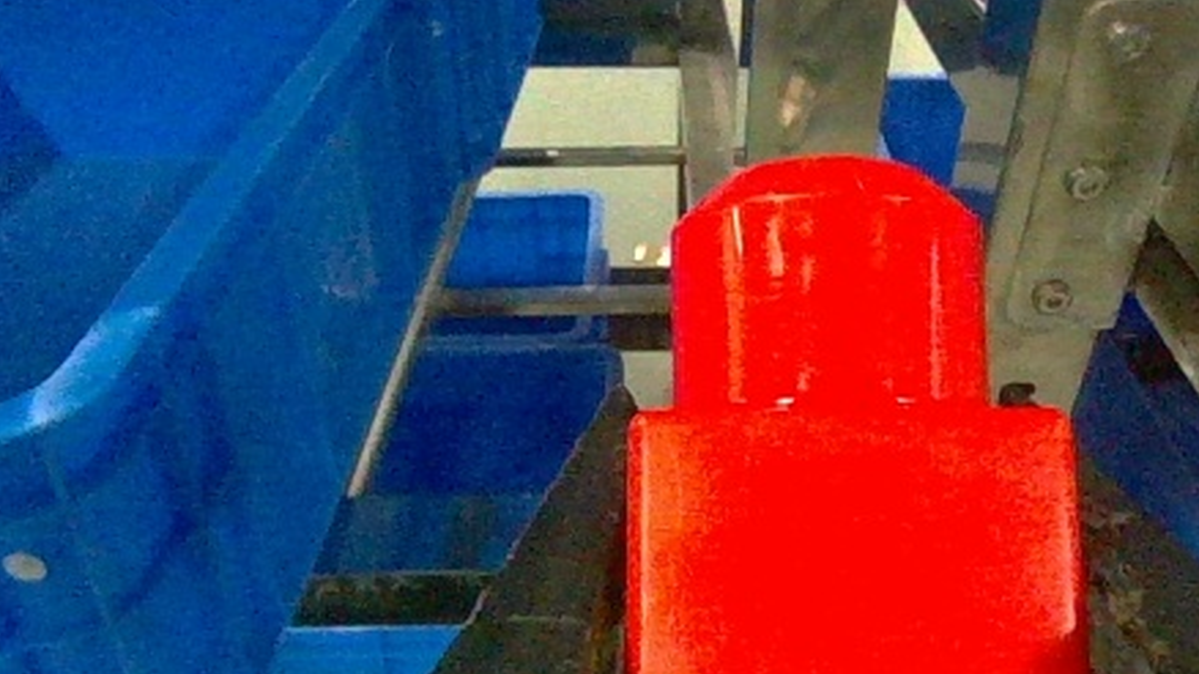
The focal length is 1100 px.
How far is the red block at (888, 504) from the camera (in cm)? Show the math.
Actual span ≈ 3.2 cm
Edge pixels: (628, 504), (1077, 504)
Apparent span = 1077 - 628 = 449 px
Distance = focal length × actual span / apparent span = 1100 × 3.2 / 449 = 7.8 cm
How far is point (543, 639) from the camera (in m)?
0.070
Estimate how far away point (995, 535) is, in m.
0.076
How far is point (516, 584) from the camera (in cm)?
7.4
